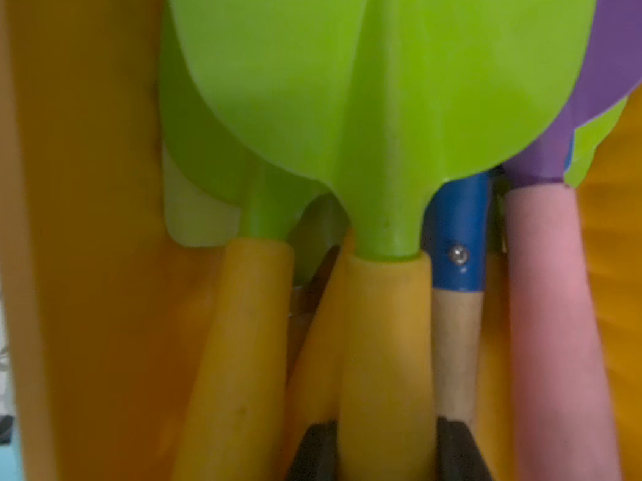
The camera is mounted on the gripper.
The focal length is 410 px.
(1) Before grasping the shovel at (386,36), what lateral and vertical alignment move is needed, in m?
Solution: right: 0.001, up: 0.081
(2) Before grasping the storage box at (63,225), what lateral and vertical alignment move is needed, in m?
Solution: left: 0.060, up: 0.051
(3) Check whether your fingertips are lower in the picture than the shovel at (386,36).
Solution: yes
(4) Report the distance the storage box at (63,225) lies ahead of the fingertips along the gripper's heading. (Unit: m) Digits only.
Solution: 0.005
